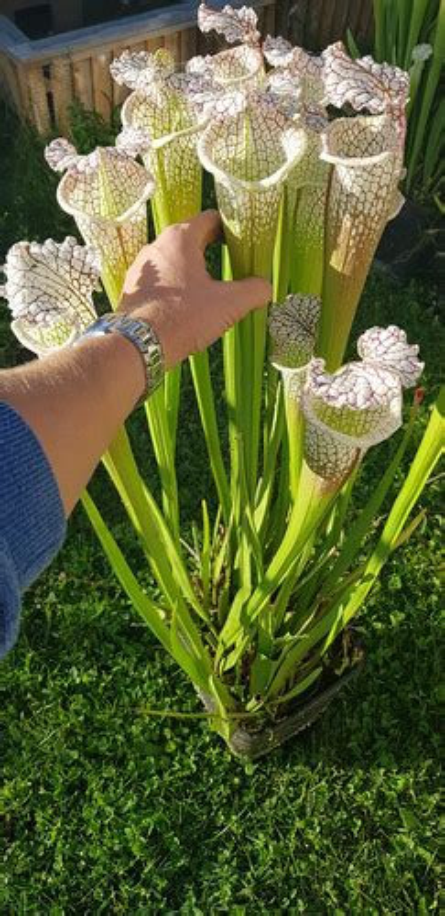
1. What's the biggest dimension of the plant base?
Approximately 0.19 metres.
2. Distance of the green pitcher stem @ 211,427 relative to the plant base @ 292,719?
Approximately 0.41 metres.
